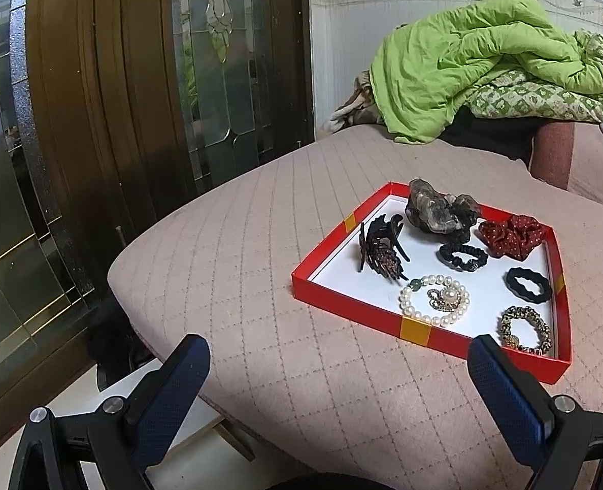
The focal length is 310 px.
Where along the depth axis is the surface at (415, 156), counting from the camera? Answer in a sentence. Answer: The surface at (415, 156) lies at roughly 65.6 cm from the camera.
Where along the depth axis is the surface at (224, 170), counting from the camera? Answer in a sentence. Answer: The surface at (224, 170) lies at roughly 101.5 cm from the camera.
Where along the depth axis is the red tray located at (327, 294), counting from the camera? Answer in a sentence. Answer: The red tray located at (327, 294) lies at roughly 27.8 cm from the camera.
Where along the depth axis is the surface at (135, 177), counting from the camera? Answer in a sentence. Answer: The surface at (135, 177) lies at roughly 76.0 cm from the camera.
